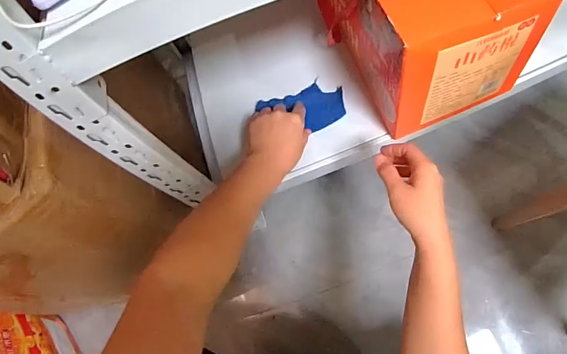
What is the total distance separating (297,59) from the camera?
2.175ft

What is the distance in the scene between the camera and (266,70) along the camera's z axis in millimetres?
672

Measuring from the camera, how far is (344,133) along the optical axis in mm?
597

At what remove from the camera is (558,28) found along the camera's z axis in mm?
593

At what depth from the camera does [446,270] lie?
0.375m

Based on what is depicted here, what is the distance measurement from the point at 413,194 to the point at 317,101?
0.931ft

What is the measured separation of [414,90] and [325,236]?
465mm

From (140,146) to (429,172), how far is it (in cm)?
31.5

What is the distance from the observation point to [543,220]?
2.305ft

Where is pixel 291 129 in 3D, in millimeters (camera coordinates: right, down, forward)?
(11, -65, 531)

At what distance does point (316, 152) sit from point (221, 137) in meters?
0.171

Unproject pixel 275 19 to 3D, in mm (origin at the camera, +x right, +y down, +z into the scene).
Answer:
(-21, -295, 687)

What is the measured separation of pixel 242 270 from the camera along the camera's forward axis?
85.2 cm

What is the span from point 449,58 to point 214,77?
0.438 meters

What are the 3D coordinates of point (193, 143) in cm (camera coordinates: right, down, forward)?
(-18.9, -6.4, 79.1)

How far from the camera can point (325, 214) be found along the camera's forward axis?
837 millimetres

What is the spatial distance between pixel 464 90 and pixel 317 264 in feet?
1.618

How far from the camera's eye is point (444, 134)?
0.837 m
